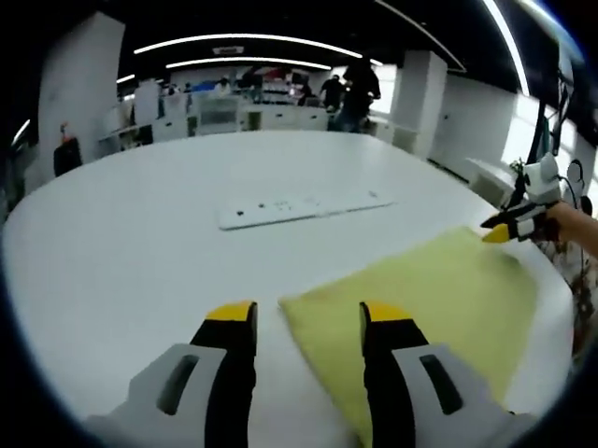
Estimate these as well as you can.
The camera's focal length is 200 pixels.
Quick one: depth of the pale strip seen at (304, 207)? Tell me briefly.

The pale strip seen at (304, 207) appears at a camera distance of 0.29 metres.

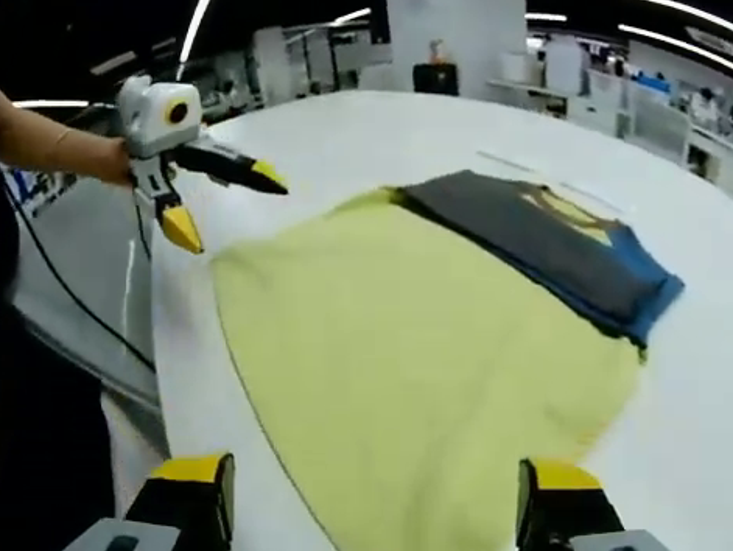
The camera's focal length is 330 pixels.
Quick one: depth of the garment seen at (413, 374)? Tell me briefly.

The garment seen at (413, 374) appears at a camera distance of 0.20 metres.

